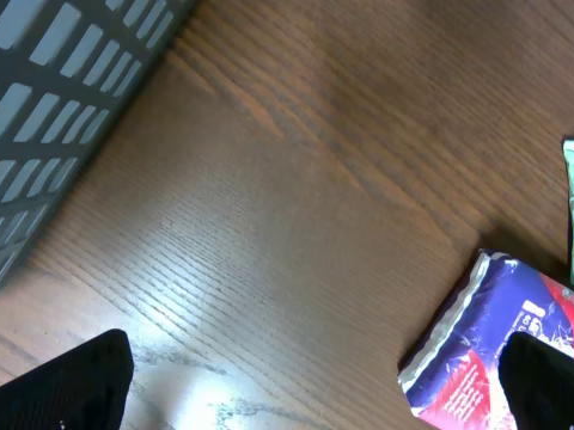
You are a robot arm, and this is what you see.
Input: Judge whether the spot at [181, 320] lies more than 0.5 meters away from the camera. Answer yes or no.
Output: no
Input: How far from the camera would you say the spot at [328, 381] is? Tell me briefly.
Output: Looks like 0.317 meters.
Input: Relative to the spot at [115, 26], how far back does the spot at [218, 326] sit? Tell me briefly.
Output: Approximately 0.103 meters.
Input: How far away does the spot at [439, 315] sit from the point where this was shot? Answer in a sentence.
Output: It's 0.306 meters away.
